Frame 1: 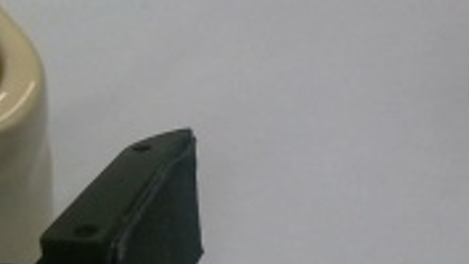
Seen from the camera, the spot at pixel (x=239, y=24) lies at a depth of twenty-nine centimetres.
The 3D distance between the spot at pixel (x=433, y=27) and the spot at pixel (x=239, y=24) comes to twelve centimetres.
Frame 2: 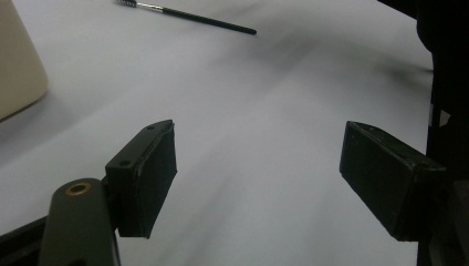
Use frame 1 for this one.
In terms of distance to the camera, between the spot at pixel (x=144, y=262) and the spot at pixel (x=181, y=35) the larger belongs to the spot at pixel (x=181, y=35).
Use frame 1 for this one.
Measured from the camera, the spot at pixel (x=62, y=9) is twenty-seven centimetres away.
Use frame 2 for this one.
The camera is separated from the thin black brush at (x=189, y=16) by twenty-nine centimetres.
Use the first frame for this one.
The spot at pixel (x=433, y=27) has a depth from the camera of thirty-three centimetres.
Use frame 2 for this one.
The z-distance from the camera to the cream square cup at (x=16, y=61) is fifteen centimetres.
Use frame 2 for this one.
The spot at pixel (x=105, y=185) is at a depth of seven centimetres.
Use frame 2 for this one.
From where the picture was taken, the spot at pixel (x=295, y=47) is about thirty-one centimetres away.
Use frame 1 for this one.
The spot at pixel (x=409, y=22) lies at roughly thirty-three centimetres from the camera.
